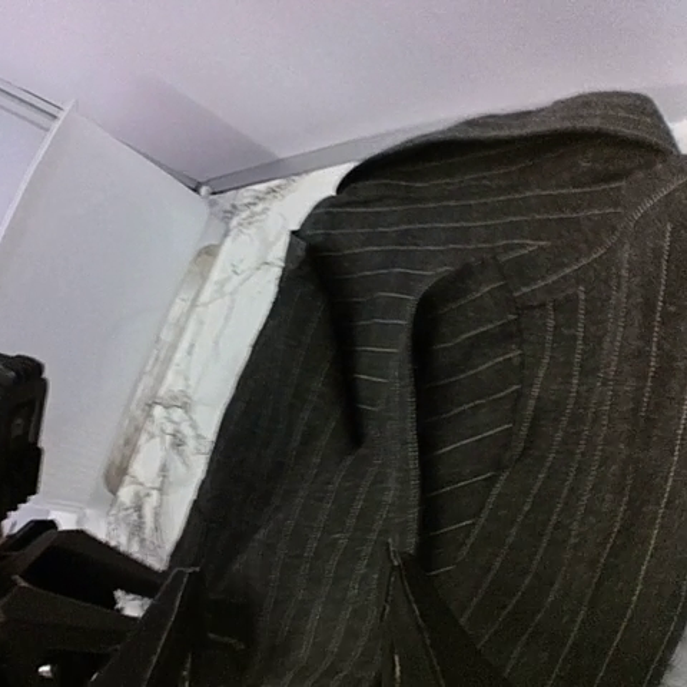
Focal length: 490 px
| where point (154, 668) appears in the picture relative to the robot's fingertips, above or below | Below |
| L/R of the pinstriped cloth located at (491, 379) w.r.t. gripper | Right |
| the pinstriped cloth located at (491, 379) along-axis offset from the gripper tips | 2.2 in |
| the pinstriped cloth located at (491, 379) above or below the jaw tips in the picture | Above |
